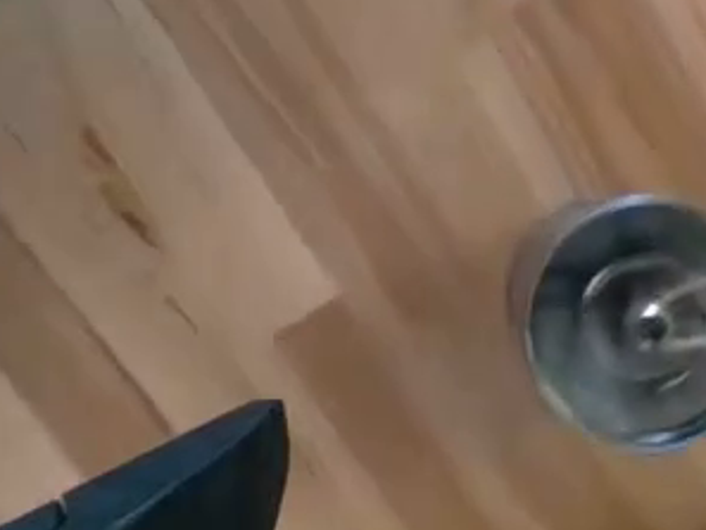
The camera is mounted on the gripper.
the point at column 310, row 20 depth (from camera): 30.7 centimeters
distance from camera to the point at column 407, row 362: 31.3 centimeters
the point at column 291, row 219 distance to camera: 31.5 centimeters
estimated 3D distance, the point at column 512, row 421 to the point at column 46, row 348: 18.9 centimeters
